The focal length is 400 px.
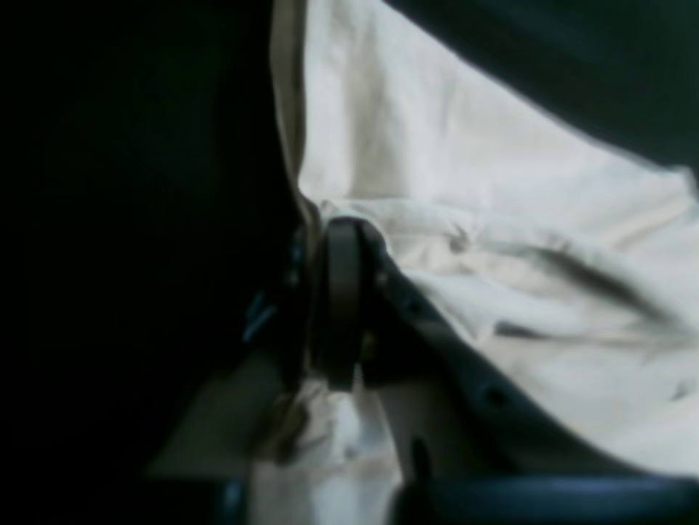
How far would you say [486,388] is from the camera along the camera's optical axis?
2.61 inches

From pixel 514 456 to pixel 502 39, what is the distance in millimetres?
184

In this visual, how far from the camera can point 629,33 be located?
212 millimetres

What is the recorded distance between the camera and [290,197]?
0.125 metres

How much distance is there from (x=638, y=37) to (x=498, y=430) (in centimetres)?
24.9

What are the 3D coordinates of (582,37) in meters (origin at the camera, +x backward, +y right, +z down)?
(-0.199, 0.113, -0.110)

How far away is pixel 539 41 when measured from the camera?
19.0 cm

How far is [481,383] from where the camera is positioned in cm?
6.7

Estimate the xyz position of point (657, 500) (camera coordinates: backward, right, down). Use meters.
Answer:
(-0.046, 0.035, 0.027)

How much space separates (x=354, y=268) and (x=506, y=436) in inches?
2.07

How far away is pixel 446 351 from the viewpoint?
73 millimetres

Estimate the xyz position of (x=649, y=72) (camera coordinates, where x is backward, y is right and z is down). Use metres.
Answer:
(-0.217, 0.158, -0.100)

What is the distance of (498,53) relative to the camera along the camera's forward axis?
179 millimetres

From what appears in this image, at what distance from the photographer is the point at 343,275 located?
9.8cm

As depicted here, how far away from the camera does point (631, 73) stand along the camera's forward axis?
8.26 inches
